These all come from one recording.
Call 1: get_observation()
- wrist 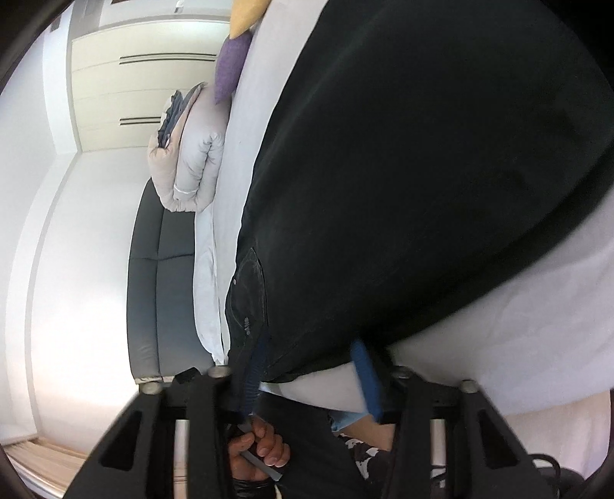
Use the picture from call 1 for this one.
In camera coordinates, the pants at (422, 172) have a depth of 9 centimeters.
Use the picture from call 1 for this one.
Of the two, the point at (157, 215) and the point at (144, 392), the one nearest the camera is the point at (144, 392).
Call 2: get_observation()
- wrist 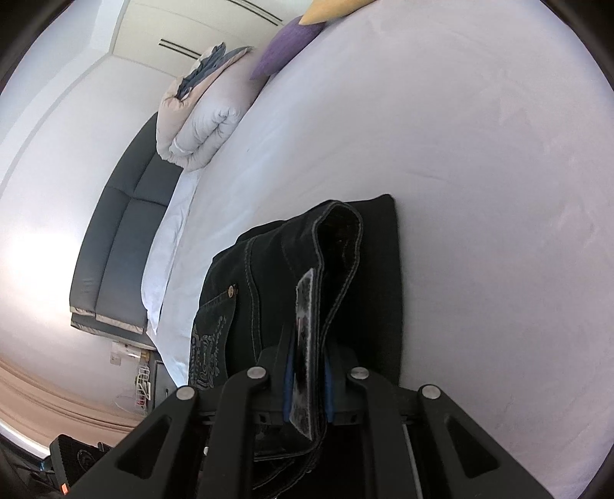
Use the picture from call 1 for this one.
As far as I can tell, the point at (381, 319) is 12 centimeters from the camera.
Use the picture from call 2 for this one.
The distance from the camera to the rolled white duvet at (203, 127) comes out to 81 centimeters.
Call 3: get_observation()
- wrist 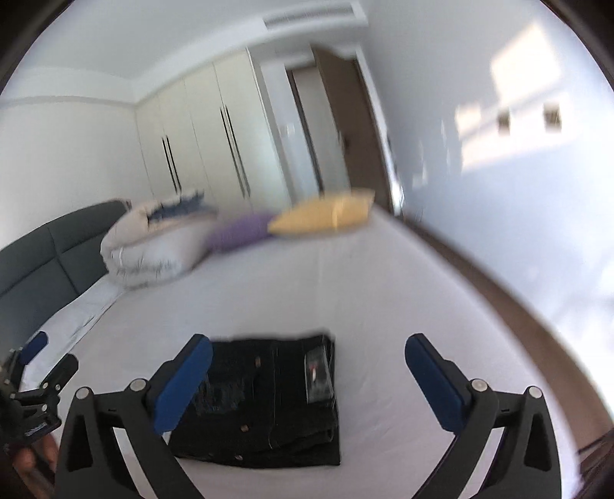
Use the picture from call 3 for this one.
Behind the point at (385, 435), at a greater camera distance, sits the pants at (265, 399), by 9 centimeters.
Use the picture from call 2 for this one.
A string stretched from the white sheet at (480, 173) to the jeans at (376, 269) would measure 9 centimeters.
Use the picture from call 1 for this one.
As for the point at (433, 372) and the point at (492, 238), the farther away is the point at (433, 372).
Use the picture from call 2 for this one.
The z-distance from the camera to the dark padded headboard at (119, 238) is 115 centimeters.
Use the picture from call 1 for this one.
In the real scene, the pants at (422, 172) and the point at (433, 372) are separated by 9 centimeters, point to point.
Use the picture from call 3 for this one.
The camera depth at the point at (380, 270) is 59 centimeters.
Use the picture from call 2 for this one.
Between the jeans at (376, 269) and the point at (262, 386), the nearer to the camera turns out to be the point at (262, 386).
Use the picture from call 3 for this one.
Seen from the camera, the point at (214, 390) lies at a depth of 35 centimeters.
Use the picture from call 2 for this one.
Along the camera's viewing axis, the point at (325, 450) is 9 centimeters out.
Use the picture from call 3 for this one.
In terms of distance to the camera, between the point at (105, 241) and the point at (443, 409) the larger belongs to the point at (105, 241).
